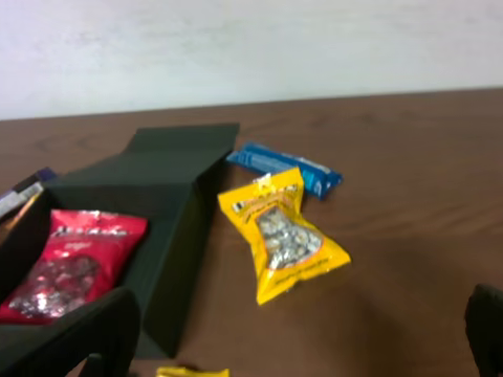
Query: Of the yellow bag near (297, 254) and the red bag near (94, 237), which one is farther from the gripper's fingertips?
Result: red bag
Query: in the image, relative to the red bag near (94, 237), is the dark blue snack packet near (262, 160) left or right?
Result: right
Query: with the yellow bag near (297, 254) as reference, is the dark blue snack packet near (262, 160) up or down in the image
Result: up
